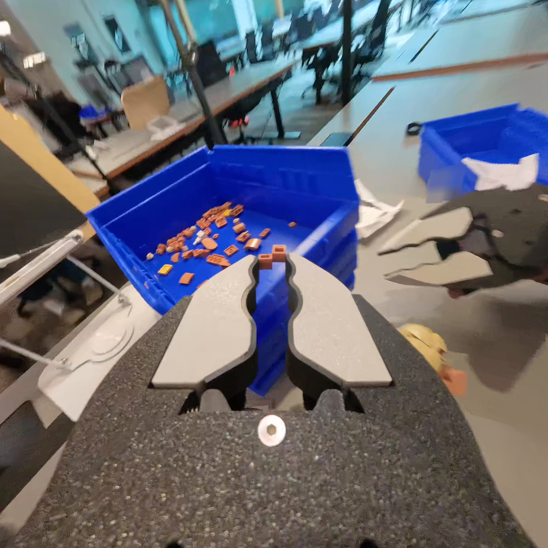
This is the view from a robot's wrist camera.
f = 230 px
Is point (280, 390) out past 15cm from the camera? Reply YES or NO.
YES.
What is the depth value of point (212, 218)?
0.408m, roughly.
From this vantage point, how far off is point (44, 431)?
0.339m from the camera.
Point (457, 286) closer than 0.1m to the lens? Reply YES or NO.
NO.
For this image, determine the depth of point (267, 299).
It's about 0.192m away.
